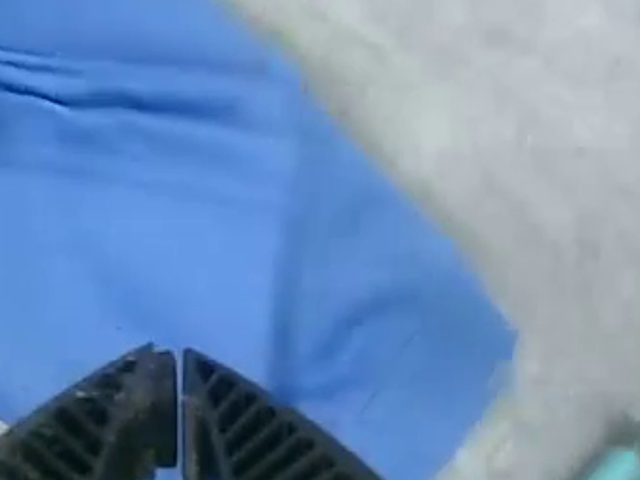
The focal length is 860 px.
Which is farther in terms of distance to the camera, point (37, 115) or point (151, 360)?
point (37, 115)

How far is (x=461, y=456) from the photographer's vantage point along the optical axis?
24.7 cm

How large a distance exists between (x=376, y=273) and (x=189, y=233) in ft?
0.15

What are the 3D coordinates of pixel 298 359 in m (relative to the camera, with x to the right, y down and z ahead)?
(-0.005, 0.029, 0.207)

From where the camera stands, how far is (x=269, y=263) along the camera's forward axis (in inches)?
7.93

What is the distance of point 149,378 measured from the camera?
124 millimetres

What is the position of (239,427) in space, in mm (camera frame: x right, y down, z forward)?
(-11, 25, 114)

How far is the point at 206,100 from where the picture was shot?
198 mm

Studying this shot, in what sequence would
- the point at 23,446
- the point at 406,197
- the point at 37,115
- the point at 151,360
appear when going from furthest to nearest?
the point at 406,197
the point at 37,115
the point at 151,360
the point at 23,446

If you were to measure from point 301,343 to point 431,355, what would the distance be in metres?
0.03

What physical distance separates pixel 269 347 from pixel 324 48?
0.07 m

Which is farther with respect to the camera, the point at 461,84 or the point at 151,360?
the point at 461,84

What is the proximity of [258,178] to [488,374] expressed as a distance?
75 millimetres

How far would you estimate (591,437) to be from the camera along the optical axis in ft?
0.83

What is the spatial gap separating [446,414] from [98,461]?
13.0cm

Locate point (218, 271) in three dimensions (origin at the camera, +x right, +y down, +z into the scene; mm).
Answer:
(-24, 7, 201)

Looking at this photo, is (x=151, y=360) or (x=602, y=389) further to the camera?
(x=602, y=389)

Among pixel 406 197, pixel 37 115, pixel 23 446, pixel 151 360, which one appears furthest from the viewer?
pixel 406 197

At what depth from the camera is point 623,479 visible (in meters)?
0.24

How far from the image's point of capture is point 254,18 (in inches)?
8.03

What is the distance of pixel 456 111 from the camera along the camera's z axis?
0.22 m

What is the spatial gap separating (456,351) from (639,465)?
0.07 m

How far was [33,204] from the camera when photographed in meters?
0.20
